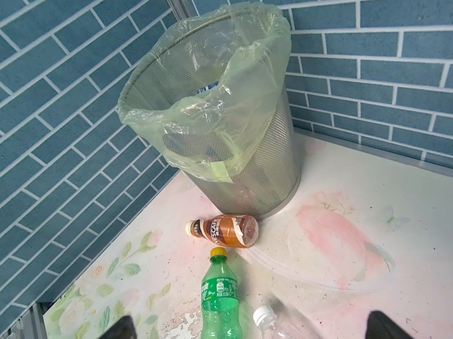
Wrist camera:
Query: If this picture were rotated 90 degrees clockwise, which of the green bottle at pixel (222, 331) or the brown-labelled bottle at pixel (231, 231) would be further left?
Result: The green bottle
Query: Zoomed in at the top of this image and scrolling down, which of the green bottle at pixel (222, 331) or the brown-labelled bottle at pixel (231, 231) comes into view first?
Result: The brown-labelled bottle
